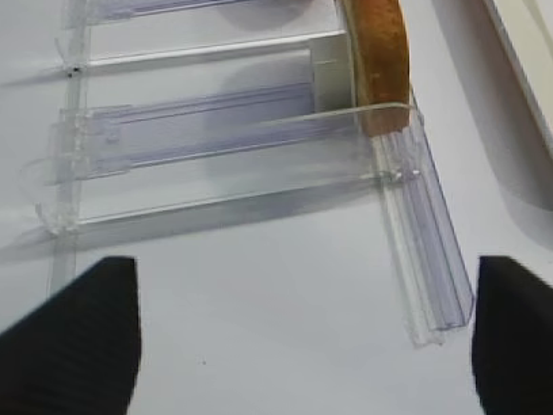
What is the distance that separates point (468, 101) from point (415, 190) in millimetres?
63

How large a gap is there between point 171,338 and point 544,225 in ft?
0.573

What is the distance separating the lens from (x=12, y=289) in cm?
31.7

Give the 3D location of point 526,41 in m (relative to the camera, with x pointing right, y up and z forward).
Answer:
(0.137, 0.091, 0.354)

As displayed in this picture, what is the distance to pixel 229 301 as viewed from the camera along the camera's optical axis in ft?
0.989

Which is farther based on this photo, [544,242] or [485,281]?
[544,242]

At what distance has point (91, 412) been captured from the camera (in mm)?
102

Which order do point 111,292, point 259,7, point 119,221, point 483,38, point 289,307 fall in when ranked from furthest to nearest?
point 259,7, point 483,38, point 119,221, point 289,307, point 111,292

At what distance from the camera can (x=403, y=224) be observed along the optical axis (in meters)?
0.311

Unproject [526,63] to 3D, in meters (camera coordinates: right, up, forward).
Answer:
(0.134, 0.077, 0.347)

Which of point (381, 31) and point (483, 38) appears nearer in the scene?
point (381, 31)

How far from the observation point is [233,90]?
36.2 cm

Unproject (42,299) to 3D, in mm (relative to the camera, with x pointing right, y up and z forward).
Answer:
(-106, -41, 313)

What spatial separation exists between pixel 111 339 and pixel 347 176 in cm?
23.0

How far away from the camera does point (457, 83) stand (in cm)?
34.9

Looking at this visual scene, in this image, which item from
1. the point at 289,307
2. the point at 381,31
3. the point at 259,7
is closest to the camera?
the point at 381,31

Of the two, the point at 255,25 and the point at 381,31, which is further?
the point at 255,25

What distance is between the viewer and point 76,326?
0.310 feet

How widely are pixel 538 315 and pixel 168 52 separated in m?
0.323

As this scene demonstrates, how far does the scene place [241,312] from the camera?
29.8 cm

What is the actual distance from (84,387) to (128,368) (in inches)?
0.76

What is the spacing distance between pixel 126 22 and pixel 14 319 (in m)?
0.186

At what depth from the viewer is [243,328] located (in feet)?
0.967
